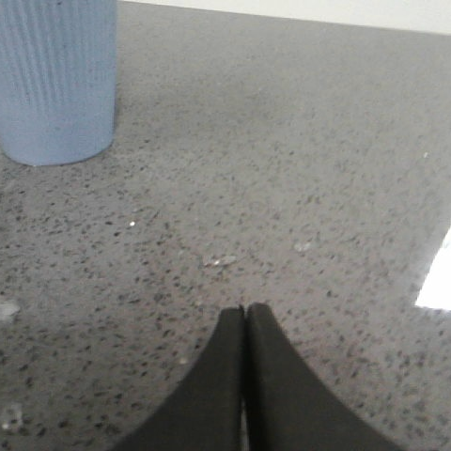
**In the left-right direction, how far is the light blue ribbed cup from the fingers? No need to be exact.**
Left: 86 mm.

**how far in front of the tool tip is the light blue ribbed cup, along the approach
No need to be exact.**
Roughly 109 mm.

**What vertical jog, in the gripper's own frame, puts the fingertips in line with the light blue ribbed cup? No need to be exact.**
Up: 65 mm.

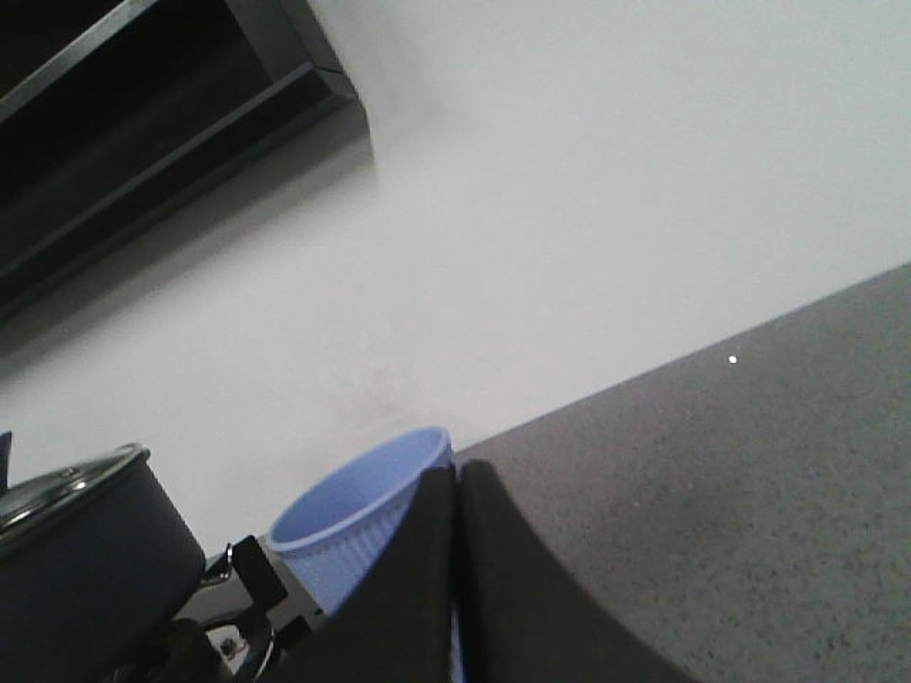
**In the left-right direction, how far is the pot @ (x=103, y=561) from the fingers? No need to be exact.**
Left: 180 mm.

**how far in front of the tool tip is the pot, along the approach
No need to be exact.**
Roughly 197 mm.

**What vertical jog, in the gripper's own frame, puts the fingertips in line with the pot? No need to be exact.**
Down: 167 mm.

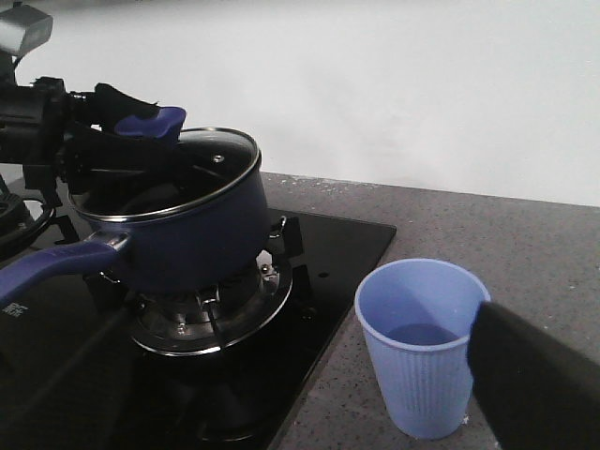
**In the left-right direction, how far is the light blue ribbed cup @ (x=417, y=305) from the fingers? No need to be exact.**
Right: 83 mm.

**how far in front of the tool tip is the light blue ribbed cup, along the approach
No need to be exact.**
Roughly 186 mm.

